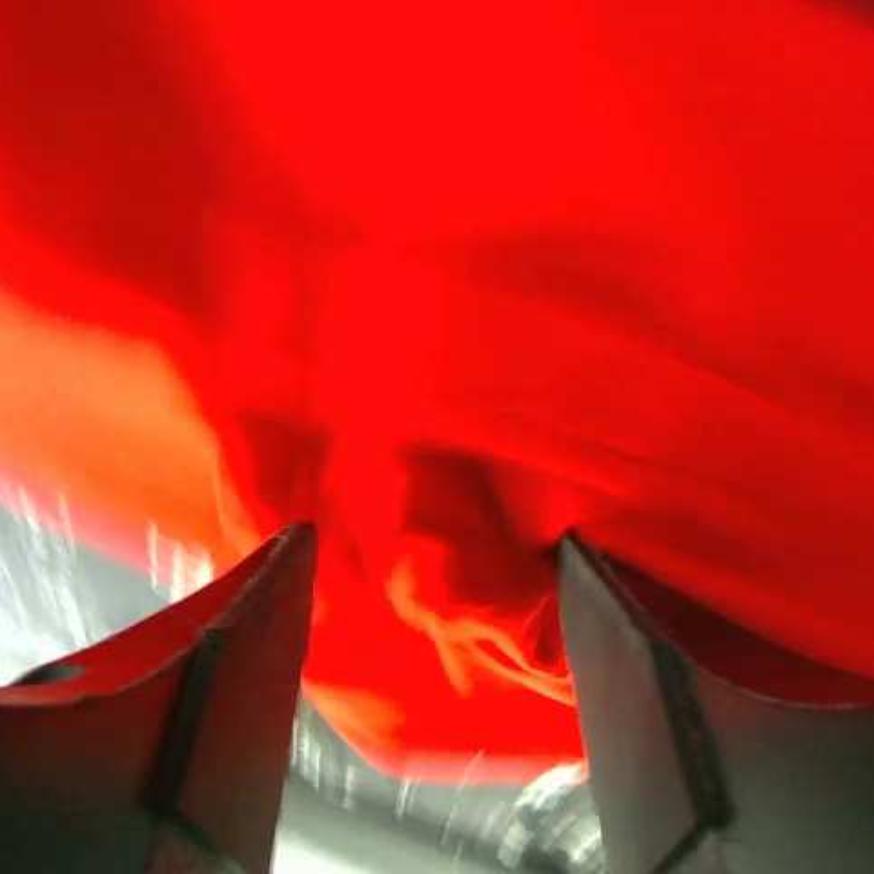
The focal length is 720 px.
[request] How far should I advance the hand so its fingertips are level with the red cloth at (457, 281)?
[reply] Approximately 1.9 cm
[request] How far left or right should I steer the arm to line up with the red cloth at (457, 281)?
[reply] 0.4 cm to the right
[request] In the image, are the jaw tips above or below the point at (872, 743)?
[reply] Above
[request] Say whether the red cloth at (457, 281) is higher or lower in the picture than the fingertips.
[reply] Higher
